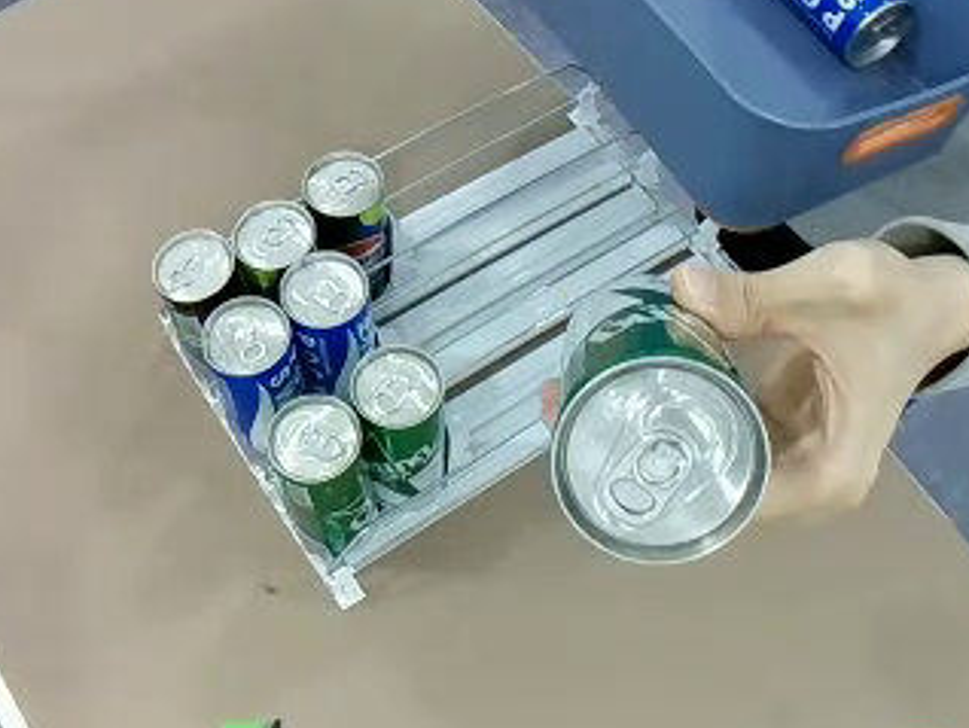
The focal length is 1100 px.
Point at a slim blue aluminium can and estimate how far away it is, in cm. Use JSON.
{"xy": [245, 336], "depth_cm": 59.9}
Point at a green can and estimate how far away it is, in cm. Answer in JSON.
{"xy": [312, 437], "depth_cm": 58.0}
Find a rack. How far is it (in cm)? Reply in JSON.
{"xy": [528, 199], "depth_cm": 81.7}
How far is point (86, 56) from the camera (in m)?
0.855
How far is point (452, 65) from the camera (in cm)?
87.4
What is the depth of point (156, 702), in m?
0.652
